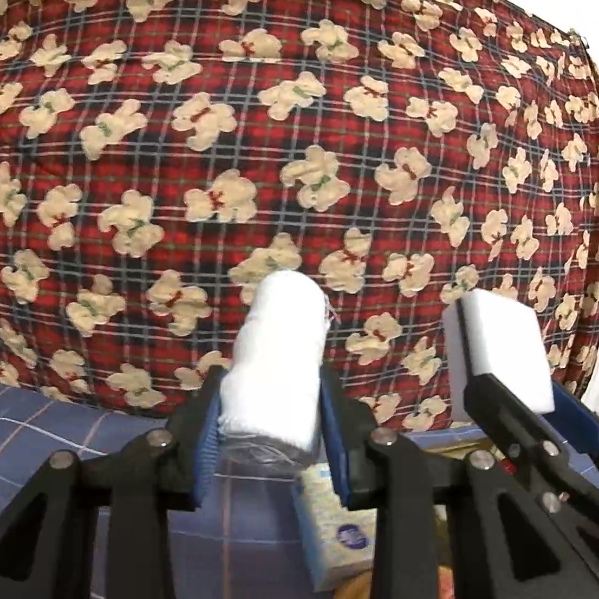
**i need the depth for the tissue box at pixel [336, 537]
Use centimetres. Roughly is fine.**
roughly 20 cm

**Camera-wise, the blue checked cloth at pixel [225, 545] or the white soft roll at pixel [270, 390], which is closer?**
the white soft roll

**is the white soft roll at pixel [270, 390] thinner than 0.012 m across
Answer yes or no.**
no

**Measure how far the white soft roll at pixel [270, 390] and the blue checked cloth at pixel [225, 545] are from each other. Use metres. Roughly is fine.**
roughly 0.24 m

